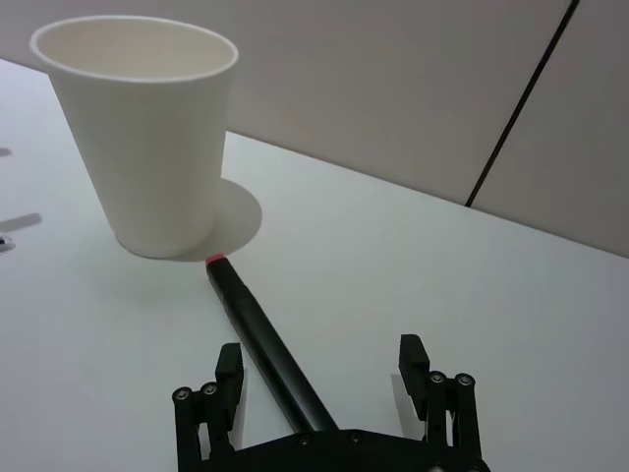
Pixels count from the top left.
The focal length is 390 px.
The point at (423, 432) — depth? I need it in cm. 18.8 centimetres
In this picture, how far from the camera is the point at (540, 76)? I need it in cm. 26.7 centimetres
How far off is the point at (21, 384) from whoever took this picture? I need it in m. 0.181 metres
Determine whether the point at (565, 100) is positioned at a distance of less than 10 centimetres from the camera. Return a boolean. false
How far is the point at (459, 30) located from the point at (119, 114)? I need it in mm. 227 millimetres
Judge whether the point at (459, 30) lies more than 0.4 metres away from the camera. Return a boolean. false
